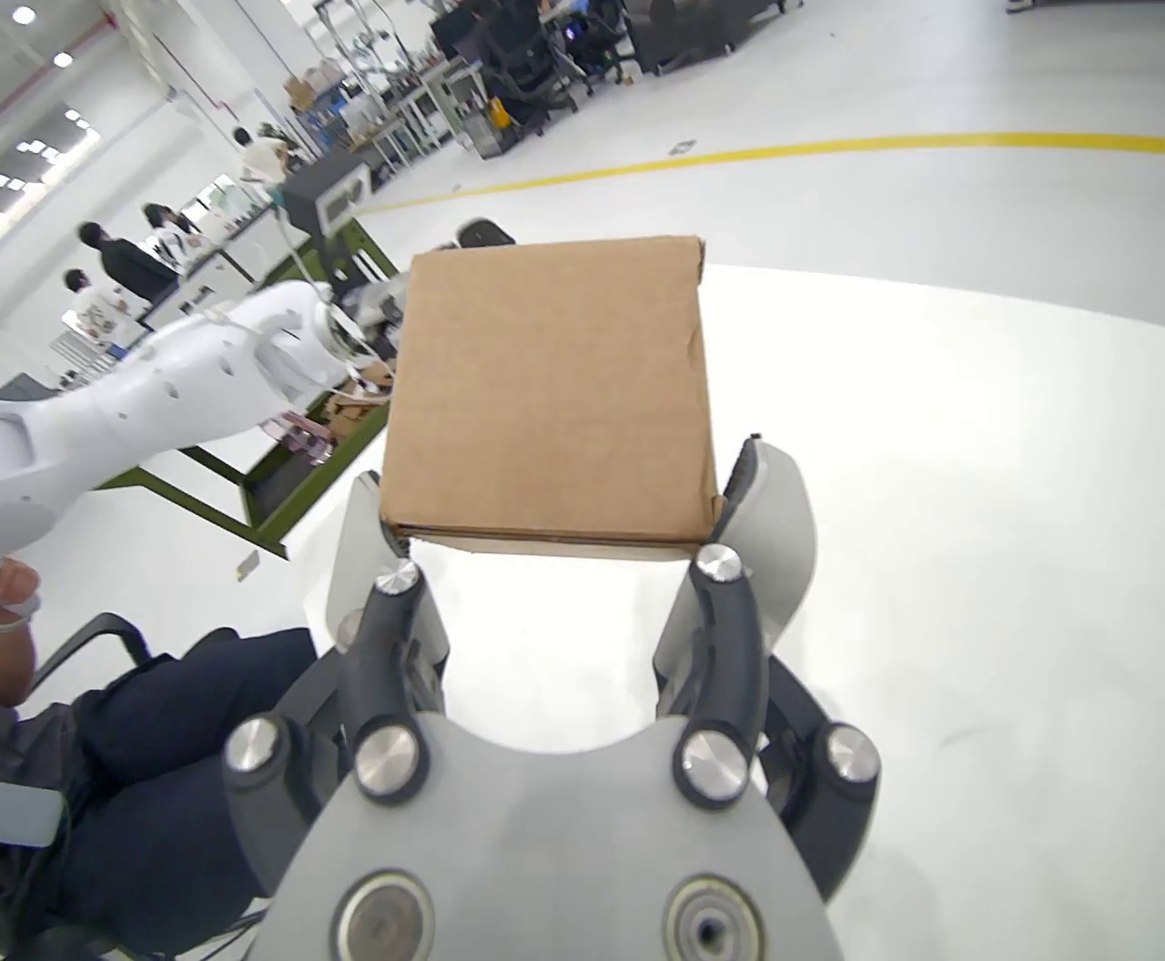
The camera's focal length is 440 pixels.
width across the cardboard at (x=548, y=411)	3 in
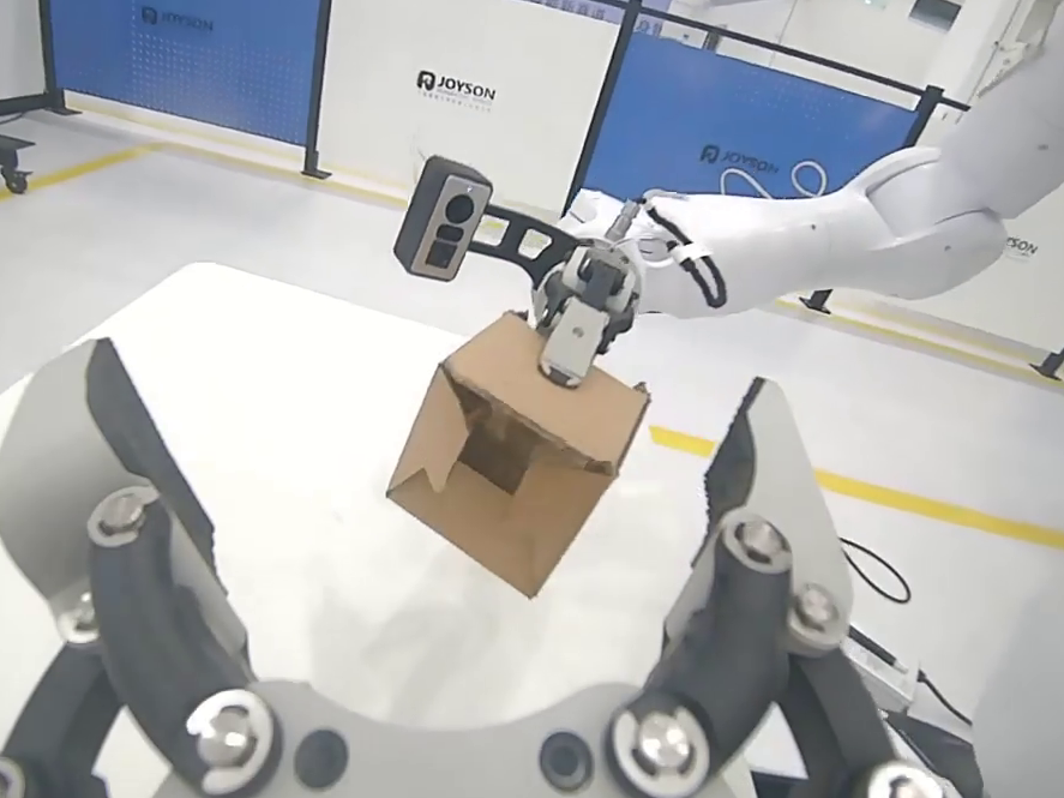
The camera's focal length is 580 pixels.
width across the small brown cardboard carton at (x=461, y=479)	3 in
